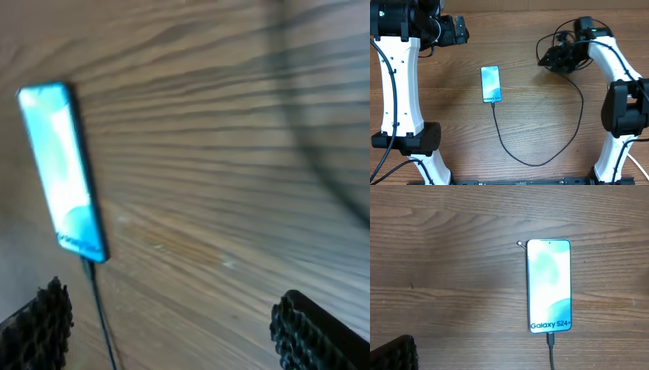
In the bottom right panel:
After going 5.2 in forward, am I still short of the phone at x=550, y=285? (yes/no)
yes
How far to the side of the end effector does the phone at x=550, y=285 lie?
Roughly 2.4 cm to the right for the phone at x=550, y=285.
